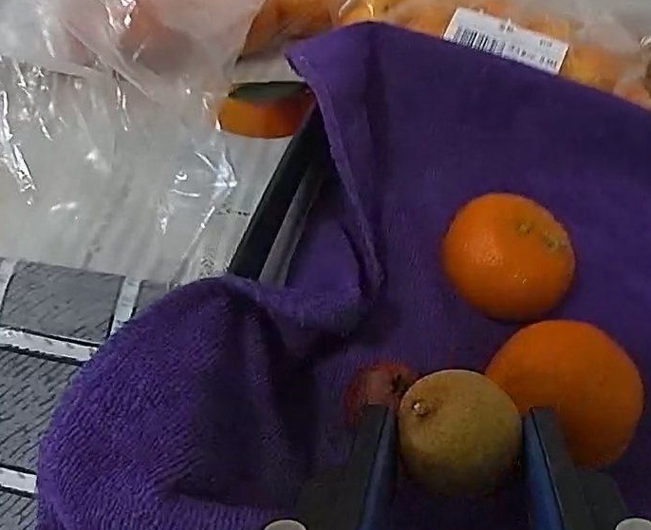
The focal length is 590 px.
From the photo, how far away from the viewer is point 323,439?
5.69 inches

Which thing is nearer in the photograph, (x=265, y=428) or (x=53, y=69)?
(x=265, y=428)

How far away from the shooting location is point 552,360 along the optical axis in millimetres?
129

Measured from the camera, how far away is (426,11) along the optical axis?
0.256 m

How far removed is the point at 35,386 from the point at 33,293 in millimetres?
29

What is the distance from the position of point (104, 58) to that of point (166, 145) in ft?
0.151

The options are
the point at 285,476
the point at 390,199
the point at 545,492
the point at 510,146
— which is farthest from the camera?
the point at 510,146

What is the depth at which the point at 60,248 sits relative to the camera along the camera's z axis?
17.5 centimetres

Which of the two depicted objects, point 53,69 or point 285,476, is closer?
point 285,476

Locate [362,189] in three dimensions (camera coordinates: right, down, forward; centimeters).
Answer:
(1.2, -2.4, 18.8)

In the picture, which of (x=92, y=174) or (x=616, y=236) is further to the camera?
(x=616, y=236)

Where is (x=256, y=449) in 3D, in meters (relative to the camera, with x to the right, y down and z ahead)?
(-0.016, 0.040, 0.125)

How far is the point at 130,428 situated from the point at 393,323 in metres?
0.087

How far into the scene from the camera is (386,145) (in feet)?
0.720

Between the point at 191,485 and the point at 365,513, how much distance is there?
0.039 m

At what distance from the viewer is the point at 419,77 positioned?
0.746ft

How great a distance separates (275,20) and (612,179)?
177mm

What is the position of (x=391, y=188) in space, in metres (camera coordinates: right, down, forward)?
(0.023, -0.027, 0.207)

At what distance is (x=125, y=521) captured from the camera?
3.89 inches

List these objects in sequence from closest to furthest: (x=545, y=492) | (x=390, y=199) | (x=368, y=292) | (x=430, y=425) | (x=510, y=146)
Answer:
1. (x=545, y=492)
2. (x=430, y=425)
3. (x=368, y=292)
4. (x=390, y=199)
5. (x=510, y=146)

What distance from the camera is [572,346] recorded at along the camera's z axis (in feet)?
0.426

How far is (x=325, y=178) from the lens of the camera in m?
0.183

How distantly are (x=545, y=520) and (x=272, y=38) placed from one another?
0.825ft
